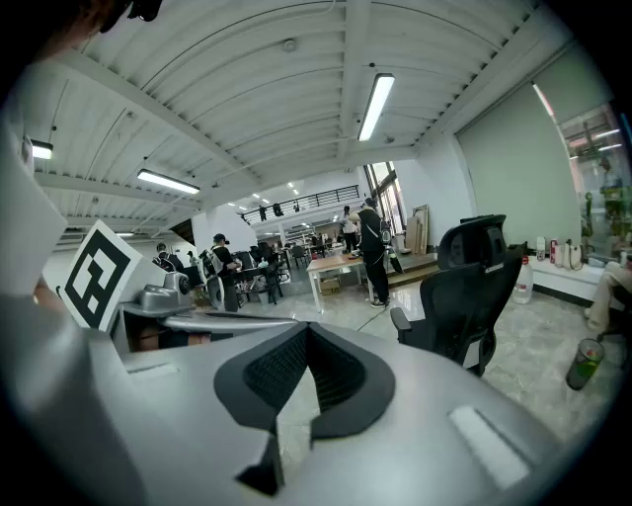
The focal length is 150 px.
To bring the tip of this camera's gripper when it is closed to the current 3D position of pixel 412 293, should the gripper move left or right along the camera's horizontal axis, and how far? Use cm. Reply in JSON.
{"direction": "right", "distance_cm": 168.0}

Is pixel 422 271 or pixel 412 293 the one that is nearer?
pixel 412 293

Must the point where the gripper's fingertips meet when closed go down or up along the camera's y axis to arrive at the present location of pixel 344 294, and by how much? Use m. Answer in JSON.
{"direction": "down", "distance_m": 0.842}

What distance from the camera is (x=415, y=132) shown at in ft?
7.360

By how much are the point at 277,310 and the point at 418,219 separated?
13.364 ft

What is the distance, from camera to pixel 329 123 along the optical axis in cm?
188.9

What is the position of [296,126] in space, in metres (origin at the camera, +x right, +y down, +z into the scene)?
(-0.248, -1.838, 1.851)

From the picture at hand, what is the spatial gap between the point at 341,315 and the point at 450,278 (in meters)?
1.993

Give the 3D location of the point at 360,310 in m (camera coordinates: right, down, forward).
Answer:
(0.740, 0.944, 2.178)

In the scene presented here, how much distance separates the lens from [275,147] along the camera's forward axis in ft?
7.364

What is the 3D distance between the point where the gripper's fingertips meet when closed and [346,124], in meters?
2.699

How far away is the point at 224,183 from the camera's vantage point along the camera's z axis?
9.468 feet

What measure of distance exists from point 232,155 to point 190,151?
69.8 centimetres

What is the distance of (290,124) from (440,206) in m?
3.342

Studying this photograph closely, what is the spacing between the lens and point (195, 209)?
327.6 cm

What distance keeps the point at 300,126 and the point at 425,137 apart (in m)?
2.643

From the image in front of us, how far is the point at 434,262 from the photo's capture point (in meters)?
2.777

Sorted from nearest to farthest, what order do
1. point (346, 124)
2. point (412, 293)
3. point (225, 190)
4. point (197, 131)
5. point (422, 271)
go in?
point (197, 131) < point (346, 124) < point (412, 293) < point (422, 271) < point (225, 190)

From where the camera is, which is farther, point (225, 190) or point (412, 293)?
point (225, 190)

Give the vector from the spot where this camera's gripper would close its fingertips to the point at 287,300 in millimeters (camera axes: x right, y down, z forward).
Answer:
(-573, 1096, 3160)

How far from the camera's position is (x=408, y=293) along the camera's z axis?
2248mm

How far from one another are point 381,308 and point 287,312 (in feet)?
5.427

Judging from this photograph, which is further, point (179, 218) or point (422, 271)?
point (179, 218)

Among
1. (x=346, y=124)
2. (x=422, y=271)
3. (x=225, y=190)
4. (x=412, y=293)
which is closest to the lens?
(x=346, y=124)

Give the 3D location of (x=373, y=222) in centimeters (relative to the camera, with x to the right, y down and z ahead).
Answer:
(85.4, -38.9, 201.2)

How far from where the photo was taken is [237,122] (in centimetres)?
144.3

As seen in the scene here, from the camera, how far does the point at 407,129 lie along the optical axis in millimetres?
2161
